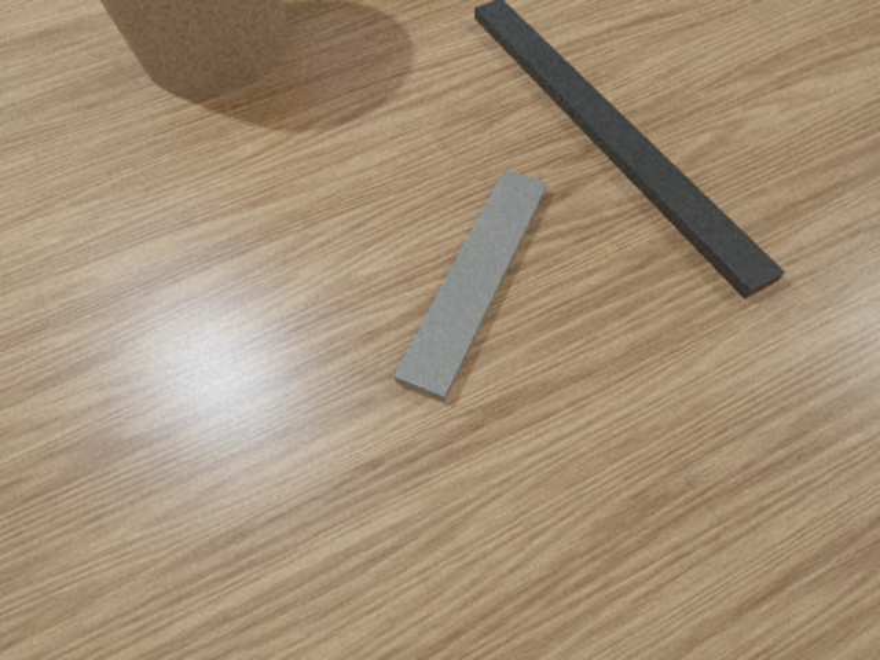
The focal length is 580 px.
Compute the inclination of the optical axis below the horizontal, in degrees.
61
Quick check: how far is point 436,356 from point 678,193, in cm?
13.9
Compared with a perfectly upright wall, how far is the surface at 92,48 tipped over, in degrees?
90
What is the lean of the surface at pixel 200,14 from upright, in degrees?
3
